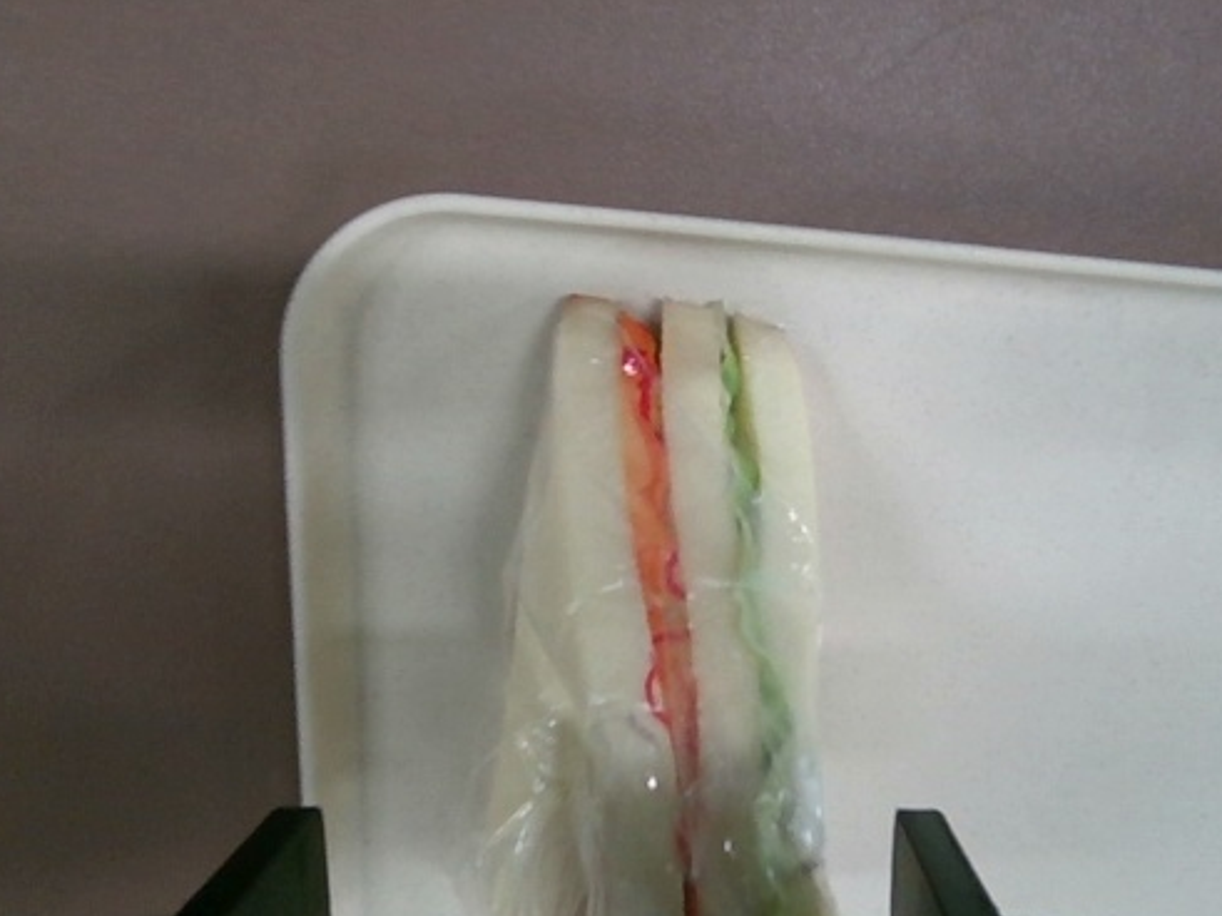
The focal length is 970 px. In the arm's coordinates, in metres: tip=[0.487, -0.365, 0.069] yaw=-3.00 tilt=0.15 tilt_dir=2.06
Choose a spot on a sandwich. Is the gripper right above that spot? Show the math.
Sandwich: pixel (668, 653)
Spot straight below the gripper: (617, 824)
Gap right in the picture ≈ 0.010 m
Gap up in the picture ≈ 0.027 m
Picture right, in the arm's axes = (cos(yaw), sin(yaw)) = (cos(-3.00), sin(-3.00)) = (-0.990, -0.141)
Picture up, in the arm's axes = (-sin(yaw), cos(yaw)) = (0.141, -0.990)
Move = gap right * picture right + gap up * picture up = 0.010 * (-0.990, -0.141) + 0.027 * (0.141, -0.990) = (-0.006, -0.028) m
Goal = tip + move = (0.487, -0.365) + (-0.006, -0.028) = (0.481, -0.393) m
Length of the move = sqrt((-0.006)^2 + (-0.028)^2) = 0.029 m
Lined up (within 0.02 m)? 0.029 >= 0.02, so no
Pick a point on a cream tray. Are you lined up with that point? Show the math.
Cream tray: pixel (1133, 603)
Spot straight below the gripper: (617, 824)
Gap right in the picture ≈ 0.123 m
Gap up in the picture ≈ 0.009 m
Picture right, in the arm's axes = (cos(yaw), sin(yaw)) = (cos(-3.00), sin(-3.00)) = (-0.990, -0.141)
Picture up, in the arm's axes = (-sin(yaw), cos(yaw)) = (0.141, -0.990)
Move = gap right * picture right + gap up * picture up = 0.123 * (-0.990, -0.141) + 0.009 * (0.141, -0.990) = (-0.121, -0.026) m
Goal = tip + move = (0.487, -0.365) + (-0.121, -0.026) = (0.366, -0.391) m
Length of the move = sqrt((-0.121)^2 + (-0.026)^2) = 0.124 m
Lined up (within 0.02 m)? 0.124 >= 0.02, so no
